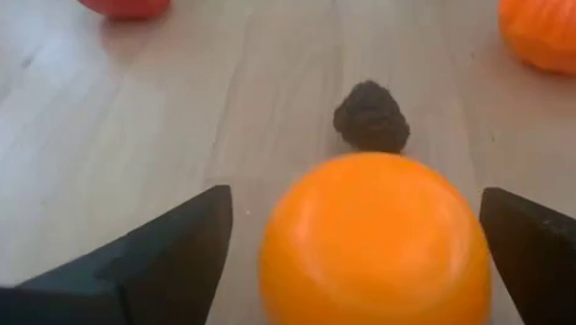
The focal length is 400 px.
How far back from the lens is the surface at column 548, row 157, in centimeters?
Depth: 13.5 centimeters.
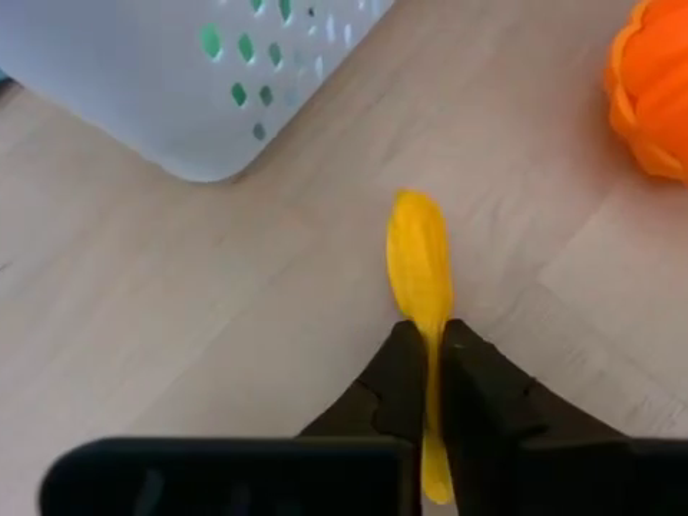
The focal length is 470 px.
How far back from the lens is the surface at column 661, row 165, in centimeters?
Depth: 9.2 centimeters.
